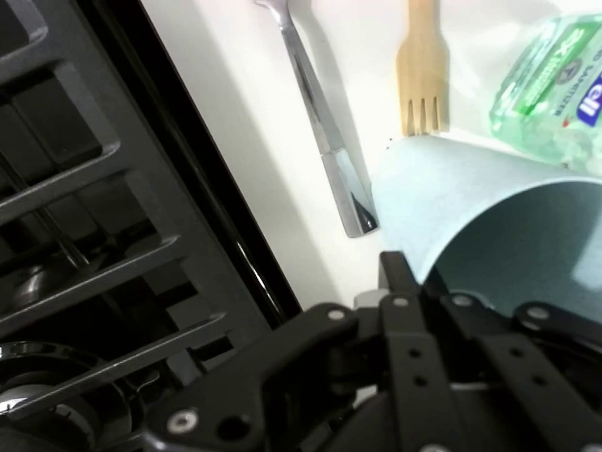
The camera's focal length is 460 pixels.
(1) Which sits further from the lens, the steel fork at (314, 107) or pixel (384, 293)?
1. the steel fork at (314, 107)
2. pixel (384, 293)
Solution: 1. the steel fork at (314, 107)
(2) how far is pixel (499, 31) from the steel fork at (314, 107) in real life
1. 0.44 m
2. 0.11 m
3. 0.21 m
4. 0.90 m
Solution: 2. 0.11 m
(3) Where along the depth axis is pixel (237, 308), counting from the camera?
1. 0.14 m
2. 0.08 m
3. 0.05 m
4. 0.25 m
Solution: 4. 0.25 m
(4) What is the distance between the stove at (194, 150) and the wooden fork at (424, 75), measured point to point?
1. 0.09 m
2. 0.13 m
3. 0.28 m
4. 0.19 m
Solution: 2. 0.13 m
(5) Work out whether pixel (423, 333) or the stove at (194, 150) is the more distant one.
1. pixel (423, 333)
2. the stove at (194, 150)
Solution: 2. the stove at (194, 150)
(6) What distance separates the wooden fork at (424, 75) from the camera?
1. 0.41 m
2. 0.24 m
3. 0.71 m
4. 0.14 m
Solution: 2. 0.24 m
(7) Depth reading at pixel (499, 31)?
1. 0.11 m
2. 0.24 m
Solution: 2. 0.24 m
